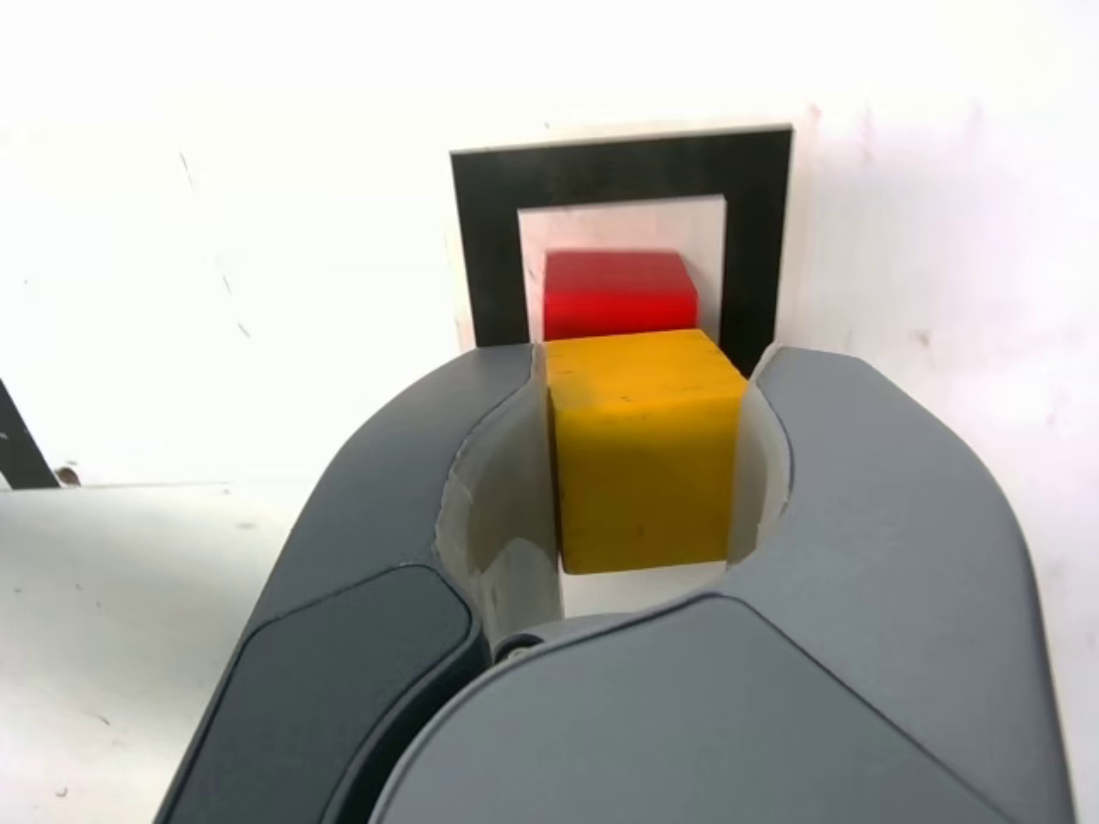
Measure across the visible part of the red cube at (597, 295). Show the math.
Real size: about 3.9 cm
Edges: (543, 295), (696, 295)
Size in the image = 696 - 543 = 153 px
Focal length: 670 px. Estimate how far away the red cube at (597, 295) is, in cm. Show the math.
Distance = focal length * real size / size in the image = 670 * 3.9 / 153 = 17.1 cm
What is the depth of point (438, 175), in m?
0.195
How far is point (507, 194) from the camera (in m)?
0.197
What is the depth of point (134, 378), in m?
0.231
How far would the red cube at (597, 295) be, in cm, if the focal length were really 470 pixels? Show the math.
Distance = focal length * real size / size in the image = 470 * 3.9 / 153 = 12.0 cm
